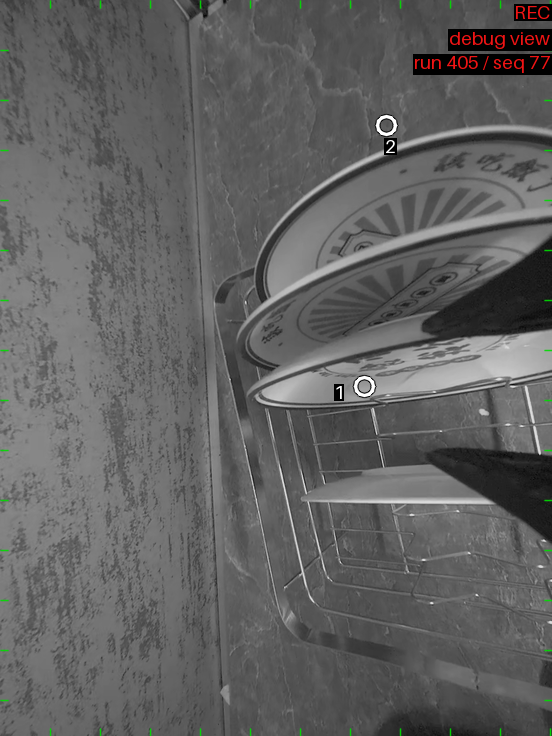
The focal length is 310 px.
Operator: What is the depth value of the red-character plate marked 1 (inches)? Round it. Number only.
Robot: 10
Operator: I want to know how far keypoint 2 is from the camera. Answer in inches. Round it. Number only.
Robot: 12
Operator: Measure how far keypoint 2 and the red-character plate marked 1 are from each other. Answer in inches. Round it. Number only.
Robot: 10
